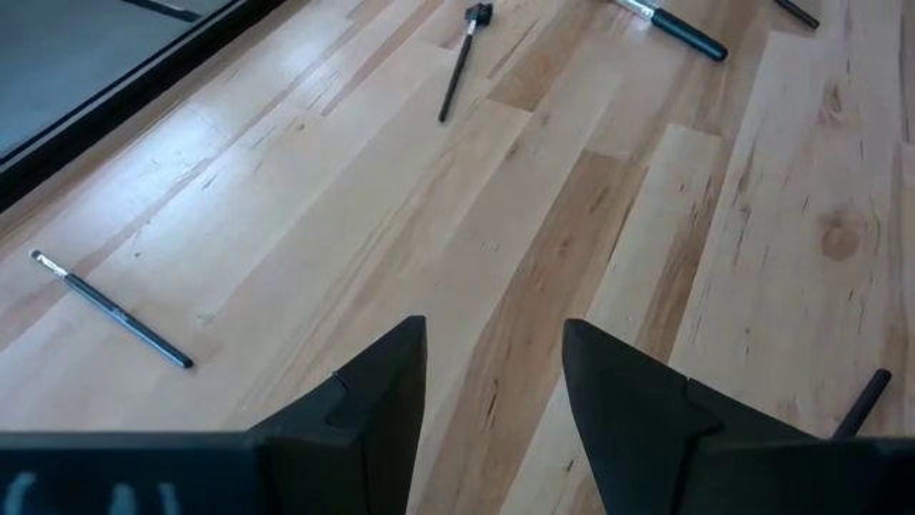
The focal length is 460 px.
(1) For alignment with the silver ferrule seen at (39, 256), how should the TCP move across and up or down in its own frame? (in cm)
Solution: 26.4 cm to the left, then 3.6 cm down
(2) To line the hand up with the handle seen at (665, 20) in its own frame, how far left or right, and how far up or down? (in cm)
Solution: 15.4 cm to the right, then 11.2 cm up
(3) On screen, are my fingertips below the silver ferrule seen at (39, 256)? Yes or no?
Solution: yes
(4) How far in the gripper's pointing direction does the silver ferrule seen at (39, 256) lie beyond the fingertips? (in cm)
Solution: about 16.3 cm
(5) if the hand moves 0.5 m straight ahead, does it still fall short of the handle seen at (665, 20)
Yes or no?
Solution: no
